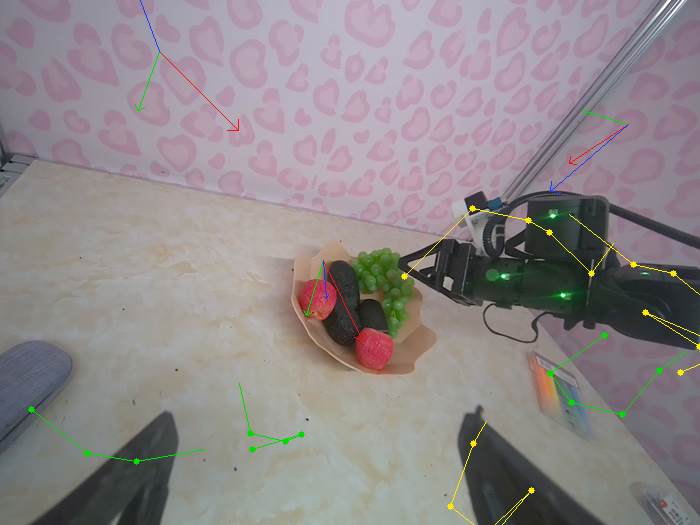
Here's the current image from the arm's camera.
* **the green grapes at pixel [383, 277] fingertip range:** 45.0 cm
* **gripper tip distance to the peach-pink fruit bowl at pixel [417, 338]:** 43.0 cm
